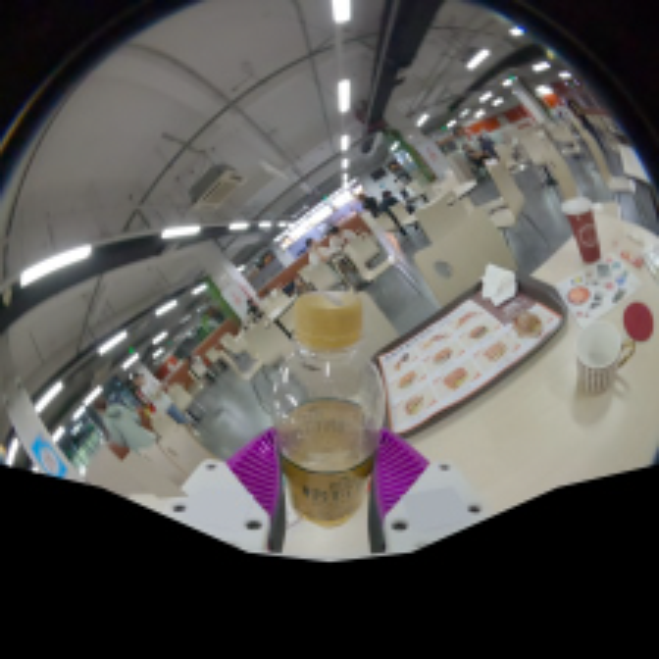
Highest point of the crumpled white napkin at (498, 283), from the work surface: 3 cm
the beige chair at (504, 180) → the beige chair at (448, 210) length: 59 cm
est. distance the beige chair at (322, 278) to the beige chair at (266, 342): 180 cm
